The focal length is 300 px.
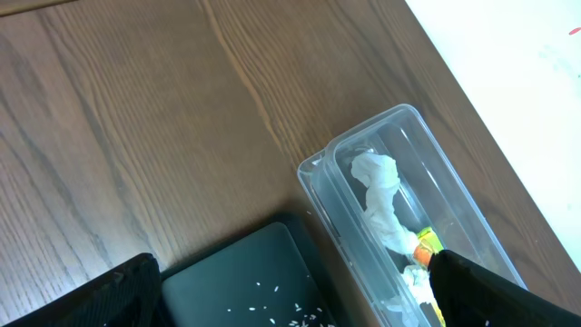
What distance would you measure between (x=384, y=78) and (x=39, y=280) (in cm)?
51.7

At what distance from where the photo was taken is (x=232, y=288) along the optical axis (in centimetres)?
33.8

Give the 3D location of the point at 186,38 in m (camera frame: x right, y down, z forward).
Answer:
(-0.148, -0.175, 0.408)

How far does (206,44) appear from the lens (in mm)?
413

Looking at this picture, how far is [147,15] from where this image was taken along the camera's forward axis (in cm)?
40.1

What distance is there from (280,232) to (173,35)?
30.4cm

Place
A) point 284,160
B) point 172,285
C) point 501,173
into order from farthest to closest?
1. point 501,173
2. point 284,160
3. point 172,285

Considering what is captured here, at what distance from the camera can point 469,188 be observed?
46.9 centimetres

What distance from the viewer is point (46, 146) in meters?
0.33

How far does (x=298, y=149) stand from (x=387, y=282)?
20.5cm

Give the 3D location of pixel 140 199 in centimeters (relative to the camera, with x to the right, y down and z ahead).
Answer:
(-17.7, 4.1, 34.0)

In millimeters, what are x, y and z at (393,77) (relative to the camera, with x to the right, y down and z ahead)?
(167, -144, 488)

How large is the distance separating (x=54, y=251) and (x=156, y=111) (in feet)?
0.62

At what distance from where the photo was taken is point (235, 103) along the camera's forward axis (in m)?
0.40

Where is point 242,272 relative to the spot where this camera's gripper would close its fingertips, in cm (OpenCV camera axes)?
(-5.8, 9.3, 25.1)

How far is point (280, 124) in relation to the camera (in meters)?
0.41

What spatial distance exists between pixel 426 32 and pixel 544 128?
250 millimetres

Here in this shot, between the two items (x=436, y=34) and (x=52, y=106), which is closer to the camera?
(x=52, y=106)

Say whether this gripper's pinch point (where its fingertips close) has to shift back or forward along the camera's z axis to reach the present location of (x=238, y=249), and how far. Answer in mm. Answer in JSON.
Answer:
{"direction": "forward", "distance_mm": 256}

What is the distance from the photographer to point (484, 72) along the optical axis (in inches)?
18.84

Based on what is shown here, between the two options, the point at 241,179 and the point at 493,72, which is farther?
the point at 493,72

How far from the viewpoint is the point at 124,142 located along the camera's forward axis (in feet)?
1.15

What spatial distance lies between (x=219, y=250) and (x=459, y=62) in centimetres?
49.4

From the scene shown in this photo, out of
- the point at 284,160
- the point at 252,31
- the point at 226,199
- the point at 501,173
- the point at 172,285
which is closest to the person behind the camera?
the point at 172,285

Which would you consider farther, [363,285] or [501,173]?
[501,173]

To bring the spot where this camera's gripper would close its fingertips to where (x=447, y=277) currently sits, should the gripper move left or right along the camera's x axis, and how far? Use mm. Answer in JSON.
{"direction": "right", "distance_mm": 44}

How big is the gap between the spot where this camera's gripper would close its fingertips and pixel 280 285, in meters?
0.28
